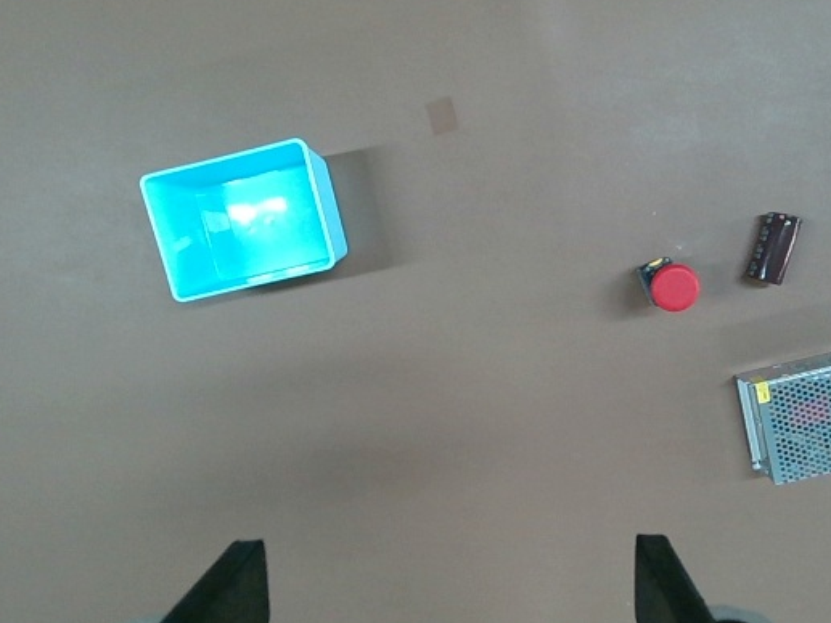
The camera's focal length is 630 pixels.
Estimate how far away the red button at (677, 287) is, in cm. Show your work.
Real size ≈ 3.8 cm
Edges: (651, 287), (700, 287)
Size in the image = 700 - 651 = 49 px
Depth = focal length * real size / size in the image = 630 * 3.8 / 49 = 48.9 cm
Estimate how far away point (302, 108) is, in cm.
56.3
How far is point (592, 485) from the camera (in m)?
0.60
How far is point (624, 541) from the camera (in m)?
0.61
